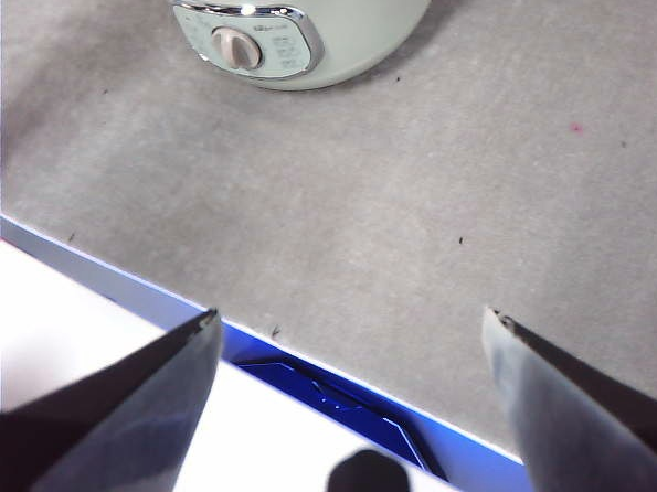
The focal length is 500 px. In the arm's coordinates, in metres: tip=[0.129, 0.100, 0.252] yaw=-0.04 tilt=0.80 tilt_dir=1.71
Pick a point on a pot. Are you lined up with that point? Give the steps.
Pot: pixel (332, 29)
Where the gripper would land, going straight down: (415, 397)
Offset right in the picture ≈ -0.049 m
Offset up in the picture ≈ 0.256 m
Picture right, in the arm's axes = (cos(yaw), sin(yaw)) = (cos(-0.04), sin(-0.04)) = (0.999, -0.040)
Picture up, in the arm's axes = (-sin(yaw), cos(yaw)) = (0.040, 0.999)
Move = offset right * picture right + offset up * picture up = -0.049 * (0.999, -0.040) + 0.256 * (0.040, 0.999) = (-0.039, 0.258) m
Target = tip + move = (0.129, 0.100) + (-0.039, 0.258) = (0.090, 0.358) m
Distance to move = sqrt((-0.039)^2 + 0.258^2) = 0.261 m
Lined up (within 0.02 m)? 0.261 >= 0.02, so no
